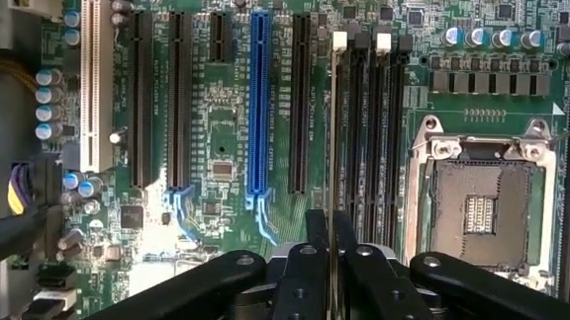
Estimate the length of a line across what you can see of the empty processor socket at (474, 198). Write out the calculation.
Real size: about 7.8 cm
Opposite edges: (405, 195), (554, 203)
Size in pixels = sqrt((554 - 405)^2 + (203 - 195)^2) = 149 px
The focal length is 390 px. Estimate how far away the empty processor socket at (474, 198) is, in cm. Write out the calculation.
Depth = focal length * real size / size in pixels = 390 * 7.8 / 149 = 20.4 cm
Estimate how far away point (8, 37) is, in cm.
18.9
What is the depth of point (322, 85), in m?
0.201
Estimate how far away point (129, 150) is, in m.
0.193
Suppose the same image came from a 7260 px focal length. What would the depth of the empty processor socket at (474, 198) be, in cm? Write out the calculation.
Depth = focal length * real size / size in pixels = 7260 * 7.8 / 149 = 380.1 cm
